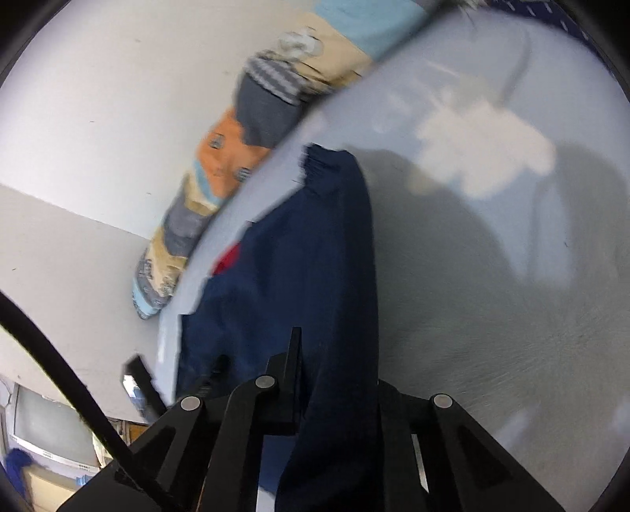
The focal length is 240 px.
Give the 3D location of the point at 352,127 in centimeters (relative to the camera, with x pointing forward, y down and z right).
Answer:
(27.4, -18.9, 5.4)

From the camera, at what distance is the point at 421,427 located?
6.0 cm

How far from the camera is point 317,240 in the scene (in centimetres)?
22.8

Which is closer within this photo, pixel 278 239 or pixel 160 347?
pixel 278 239

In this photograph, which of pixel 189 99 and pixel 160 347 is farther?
pixel 160 347

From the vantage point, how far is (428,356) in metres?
0.134

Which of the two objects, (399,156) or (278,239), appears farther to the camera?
(278,239)

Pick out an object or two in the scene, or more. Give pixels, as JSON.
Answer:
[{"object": "black cable", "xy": [59, 362]}, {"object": "navy garment", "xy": [315, 256]}]

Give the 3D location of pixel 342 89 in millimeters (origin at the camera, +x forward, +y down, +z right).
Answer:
(332, -317, 54)

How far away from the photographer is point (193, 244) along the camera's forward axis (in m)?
0.687

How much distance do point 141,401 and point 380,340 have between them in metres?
0.294

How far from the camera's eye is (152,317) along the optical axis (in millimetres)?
1070

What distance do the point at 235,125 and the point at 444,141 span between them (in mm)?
428

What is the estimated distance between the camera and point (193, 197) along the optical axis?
543 mm

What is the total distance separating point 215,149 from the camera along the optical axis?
0.477 m

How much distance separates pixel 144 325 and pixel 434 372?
1.321 metres

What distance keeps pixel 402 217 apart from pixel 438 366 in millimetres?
115

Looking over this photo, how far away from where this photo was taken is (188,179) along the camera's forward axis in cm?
55.5
